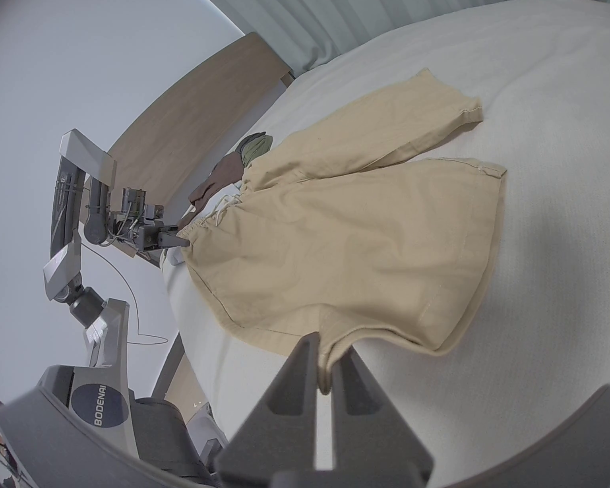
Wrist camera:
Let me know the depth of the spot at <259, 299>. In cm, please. 22.6 cm
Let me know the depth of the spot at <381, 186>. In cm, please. 18.2 cm
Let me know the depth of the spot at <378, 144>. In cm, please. 20.9 cm
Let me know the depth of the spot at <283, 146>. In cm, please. 39.0 cm
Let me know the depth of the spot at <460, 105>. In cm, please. 14.7 cm
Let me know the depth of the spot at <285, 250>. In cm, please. 23.8 cm
